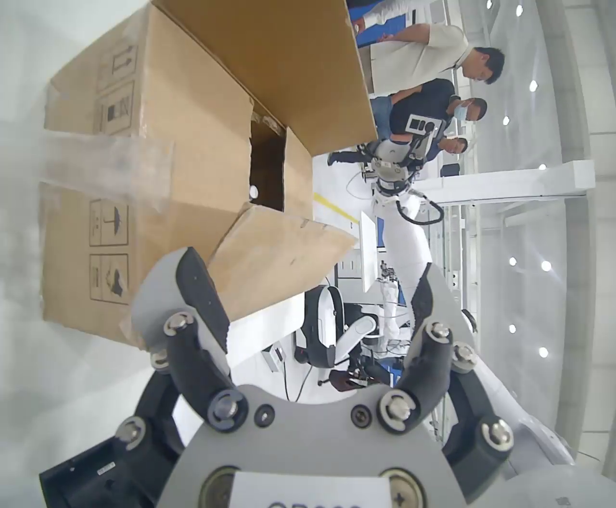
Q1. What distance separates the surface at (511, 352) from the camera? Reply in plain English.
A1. Approximately 4868 millimeters.

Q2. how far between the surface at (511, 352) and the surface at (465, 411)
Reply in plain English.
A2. I'd say 6843 millimeters.

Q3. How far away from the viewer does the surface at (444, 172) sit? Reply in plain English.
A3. That's 5075 millimeters.

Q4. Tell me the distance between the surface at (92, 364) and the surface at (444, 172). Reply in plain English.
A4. About 6113 millimeters, straight-line.

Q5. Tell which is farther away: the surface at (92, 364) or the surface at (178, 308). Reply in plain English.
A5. the surface at (92, 364)

